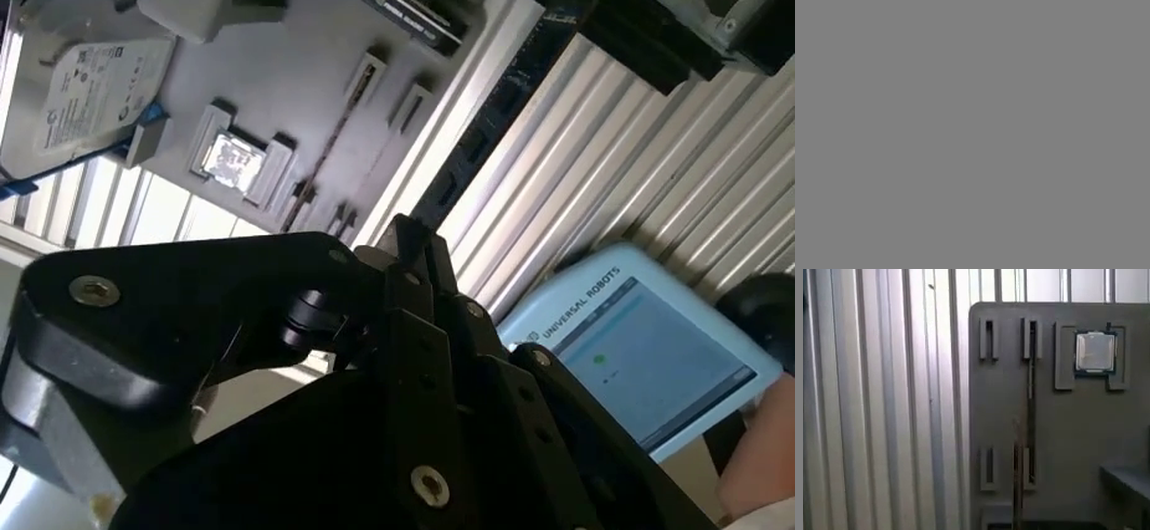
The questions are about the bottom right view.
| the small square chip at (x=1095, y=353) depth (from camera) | 35.8 centimeters |
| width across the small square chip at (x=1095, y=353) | 3.3 centimeters |
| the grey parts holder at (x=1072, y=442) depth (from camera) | 37.6 centimeters |
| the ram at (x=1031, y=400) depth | 36.8 centimeters |
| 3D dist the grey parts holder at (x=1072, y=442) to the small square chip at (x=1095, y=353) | 8.0 centimeters |
